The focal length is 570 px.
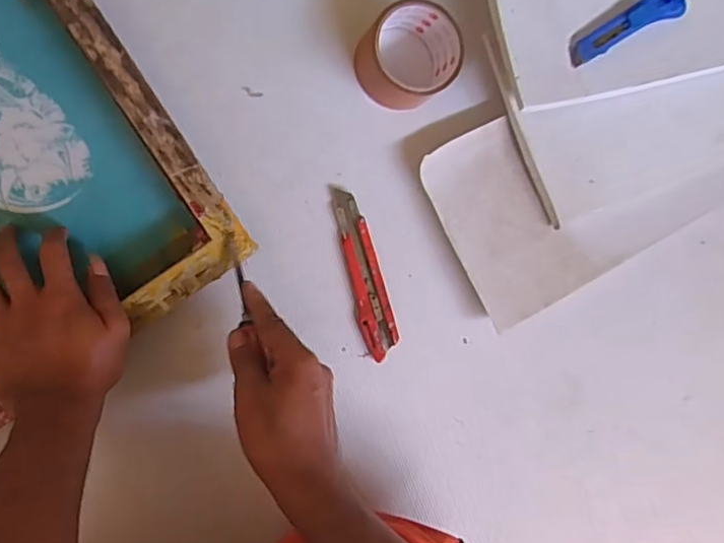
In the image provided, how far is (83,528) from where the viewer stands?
46.0cm

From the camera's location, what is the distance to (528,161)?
1.876 feet

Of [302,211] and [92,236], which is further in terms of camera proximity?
[302,211]

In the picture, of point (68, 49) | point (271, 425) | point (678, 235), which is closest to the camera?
point (271, 425)

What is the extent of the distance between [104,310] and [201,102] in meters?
0.210

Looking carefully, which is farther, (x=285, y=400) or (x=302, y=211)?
(x=302, y=211)

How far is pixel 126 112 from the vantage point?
0.443 m

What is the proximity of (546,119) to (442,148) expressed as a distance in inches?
3.91

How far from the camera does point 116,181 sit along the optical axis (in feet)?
1.557

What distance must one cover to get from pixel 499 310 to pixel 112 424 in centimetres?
37.0

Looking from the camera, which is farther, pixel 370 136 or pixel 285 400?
pixel 370 136

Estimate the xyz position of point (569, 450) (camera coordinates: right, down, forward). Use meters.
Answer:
(0.197, 0.174, 0.613)

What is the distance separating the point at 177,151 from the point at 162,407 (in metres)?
0.228

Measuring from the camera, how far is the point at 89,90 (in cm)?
46.1

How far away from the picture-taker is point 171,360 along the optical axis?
493 mm

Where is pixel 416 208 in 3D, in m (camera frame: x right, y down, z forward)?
(0.048, -0.061, 0.552)

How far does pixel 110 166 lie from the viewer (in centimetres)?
47.2

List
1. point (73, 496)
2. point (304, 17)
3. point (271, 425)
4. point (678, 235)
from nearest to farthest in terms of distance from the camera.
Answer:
1. point (73, 496)
2. point (271, 425)
3. point (304, 17)
4. point (678, 235)

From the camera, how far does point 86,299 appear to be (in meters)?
0.421

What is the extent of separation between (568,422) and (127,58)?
1.772 ft

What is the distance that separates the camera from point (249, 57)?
509 millimetres

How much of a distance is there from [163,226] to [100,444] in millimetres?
197

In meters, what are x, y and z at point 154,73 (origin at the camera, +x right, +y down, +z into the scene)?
(-0.189, -0.180, 0.481)
